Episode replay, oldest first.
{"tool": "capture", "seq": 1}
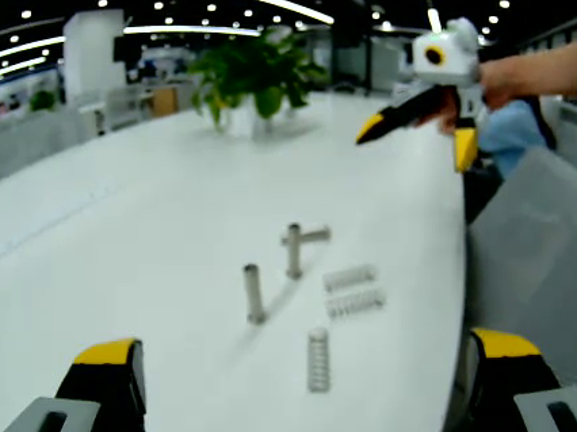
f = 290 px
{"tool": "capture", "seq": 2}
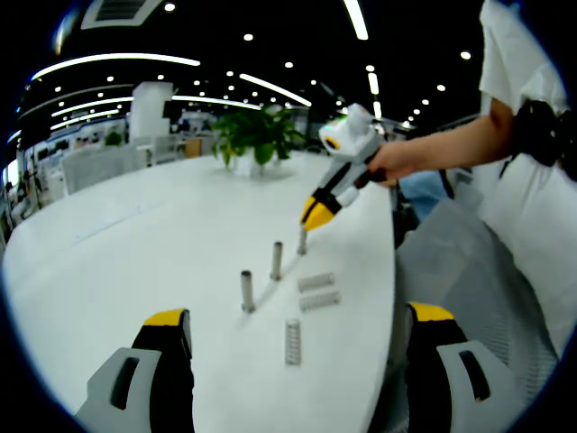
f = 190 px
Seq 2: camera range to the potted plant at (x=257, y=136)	64 centimeters
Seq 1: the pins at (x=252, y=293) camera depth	22 centimeters
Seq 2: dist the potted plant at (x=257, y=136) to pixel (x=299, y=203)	31 centimeters
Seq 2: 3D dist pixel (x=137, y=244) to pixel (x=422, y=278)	50 centimeters
